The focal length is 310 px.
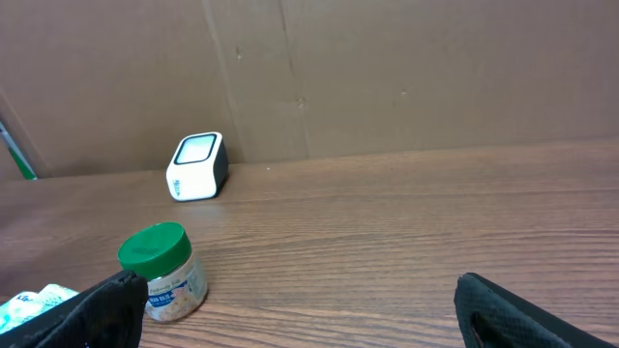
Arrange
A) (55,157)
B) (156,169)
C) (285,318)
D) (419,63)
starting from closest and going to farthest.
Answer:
1. (285,318)
2. (419,63)
3. (156,169)
4. (55,157)

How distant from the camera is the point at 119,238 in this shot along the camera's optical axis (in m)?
0.500

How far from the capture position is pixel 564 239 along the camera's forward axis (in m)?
0.337

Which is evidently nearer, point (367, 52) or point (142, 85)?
point (367, 52)

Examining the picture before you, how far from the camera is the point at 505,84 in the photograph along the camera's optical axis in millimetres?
520

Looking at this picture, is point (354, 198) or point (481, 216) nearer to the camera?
point (481, 216)

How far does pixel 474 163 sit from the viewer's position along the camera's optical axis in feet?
1.692

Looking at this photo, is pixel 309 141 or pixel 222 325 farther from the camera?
pixel 309 141

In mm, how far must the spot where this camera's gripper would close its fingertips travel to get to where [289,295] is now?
257

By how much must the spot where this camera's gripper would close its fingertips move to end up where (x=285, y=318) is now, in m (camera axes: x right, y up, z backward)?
(-0.020, -0.108, -0.212)

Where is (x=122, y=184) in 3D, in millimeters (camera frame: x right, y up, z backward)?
(-421, -26, -712)

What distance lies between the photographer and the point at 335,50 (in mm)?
555

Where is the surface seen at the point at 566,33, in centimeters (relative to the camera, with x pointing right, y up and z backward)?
(39.3, 21.1, -47.1)

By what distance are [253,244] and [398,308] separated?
0.680 feet

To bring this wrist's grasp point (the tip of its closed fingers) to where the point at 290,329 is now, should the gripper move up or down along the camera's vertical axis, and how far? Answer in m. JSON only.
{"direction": "down", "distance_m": 0.113}

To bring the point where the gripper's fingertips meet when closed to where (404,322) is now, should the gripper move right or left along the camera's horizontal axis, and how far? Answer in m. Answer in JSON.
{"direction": "right", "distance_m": 0.088}

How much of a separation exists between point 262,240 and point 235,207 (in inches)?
4.69

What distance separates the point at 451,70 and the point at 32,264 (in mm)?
734

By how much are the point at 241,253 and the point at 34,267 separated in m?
0.328

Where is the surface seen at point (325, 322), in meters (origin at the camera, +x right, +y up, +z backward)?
(0.018, -0.142, -0.296)

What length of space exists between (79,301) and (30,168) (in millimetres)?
1096

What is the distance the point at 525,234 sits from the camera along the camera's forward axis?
0.352 meters

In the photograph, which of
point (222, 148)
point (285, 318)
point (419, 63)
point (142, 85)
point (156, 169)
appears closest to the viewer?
point (285, 318)

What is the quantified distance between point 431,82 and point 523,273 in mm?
349

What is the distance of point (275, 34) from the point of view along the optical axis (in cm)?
56.4

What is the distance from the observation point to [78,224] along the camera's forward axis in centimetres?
56.8

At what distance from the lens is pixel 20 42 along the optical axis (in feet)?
2.288
